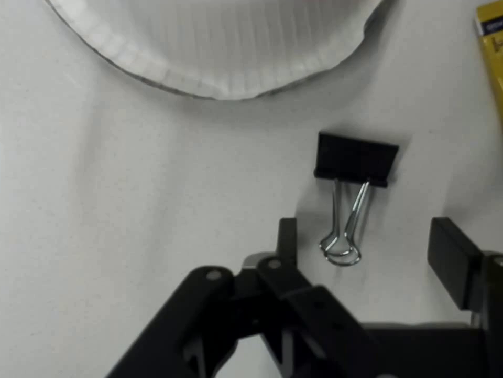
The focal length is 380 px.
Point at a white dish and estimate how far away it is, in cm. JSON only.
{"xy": [218, 49], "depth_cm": 14.1}
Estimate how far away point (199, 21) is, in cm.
13.3
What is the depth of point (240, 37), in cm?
13.8
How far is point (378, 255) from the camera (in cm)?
18.1
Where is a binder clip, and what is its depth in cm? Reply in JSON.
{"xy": [355, 160], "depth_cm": 16.6}
